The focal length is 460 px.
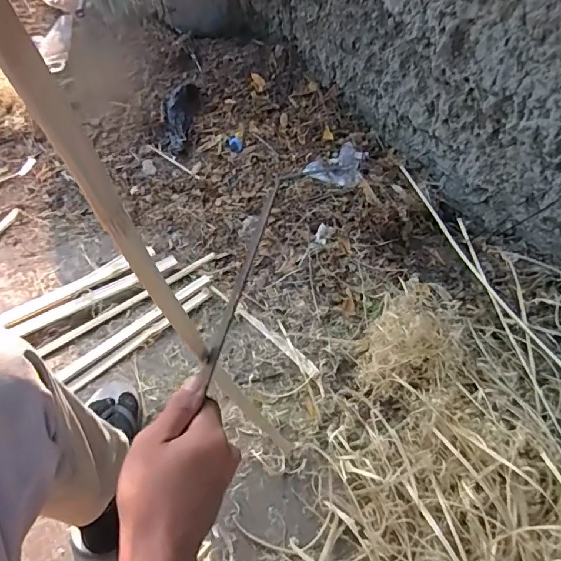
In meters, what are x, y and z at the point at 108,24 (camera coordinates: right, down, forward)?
(-0.552, -0.821, 1.484)

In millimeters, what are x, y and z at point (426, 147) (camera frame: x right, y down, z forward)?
(338, -307, 1072)

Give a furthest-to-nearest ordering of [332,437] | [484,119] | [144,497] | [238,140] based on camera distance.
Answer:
[238,140] > [484,119] > [332,437] > [144,497]

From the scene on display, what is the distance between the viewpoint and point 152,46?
4.267ft

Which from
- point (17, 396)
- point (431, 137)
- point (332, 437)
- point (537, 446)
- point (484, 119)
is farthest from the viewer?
point (431, 137)

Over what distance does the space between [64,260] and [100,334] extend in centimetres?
22.7

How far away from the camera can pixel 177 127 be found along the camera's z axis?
1193 mm

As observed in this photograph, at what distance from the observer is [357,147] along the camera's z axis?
112.0 centimetres

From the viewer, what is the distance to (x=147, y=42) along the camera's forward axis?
4.330ft

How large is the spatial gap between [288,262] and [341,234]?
12.8 cm

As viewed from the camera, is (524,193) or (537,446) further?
(524,193)

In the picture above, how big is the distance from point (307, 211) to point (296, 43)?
550 mm

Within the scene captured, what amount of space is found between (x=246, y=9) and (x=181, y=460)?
1.383 m

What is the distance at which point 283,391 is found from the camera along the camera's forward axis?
2.800ft

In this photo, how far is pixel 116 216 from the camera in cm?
24.3

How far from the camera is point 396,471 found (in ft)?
2.426

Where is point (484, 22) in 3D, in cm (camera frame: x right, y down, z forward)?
(36.7, -46.2, 83.0)

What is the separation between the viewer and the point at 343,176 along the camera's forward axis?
106.2cm

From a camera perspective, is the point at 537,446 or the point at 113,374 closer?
the point at 537,446

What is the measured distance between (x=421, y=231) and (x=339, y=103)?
0.423 m

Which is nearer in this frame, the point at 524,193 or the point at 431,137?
the point at 524,193

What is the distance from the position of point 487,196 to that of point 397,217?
20.6 centimetres

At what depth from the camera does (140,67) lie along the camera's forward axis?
4.210 feet
